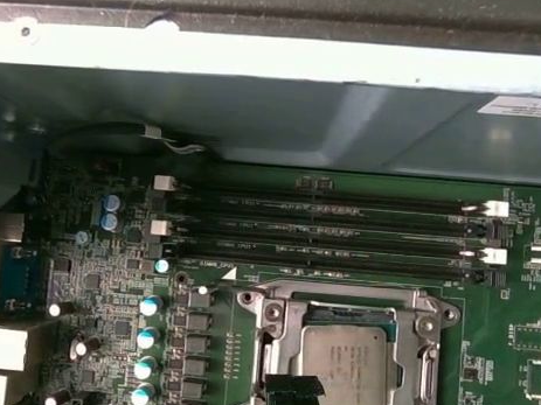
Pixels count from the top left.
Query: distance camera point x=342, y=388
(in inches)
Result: About 8.1 inches.
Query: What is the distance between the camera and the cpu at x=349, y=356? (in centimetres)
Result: About 20.7 centimetres.
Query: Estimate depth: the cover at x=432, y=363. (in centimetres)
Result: About 20.9 centimetres.
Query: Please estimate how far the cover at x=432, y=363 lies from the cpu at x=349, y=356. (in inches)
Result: About 1.5 inches.
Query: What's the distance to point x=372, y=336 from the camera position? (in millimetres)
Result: About 208 millimetres.
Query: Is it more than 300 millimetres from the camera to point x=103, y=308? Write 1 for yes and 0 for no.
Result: 0
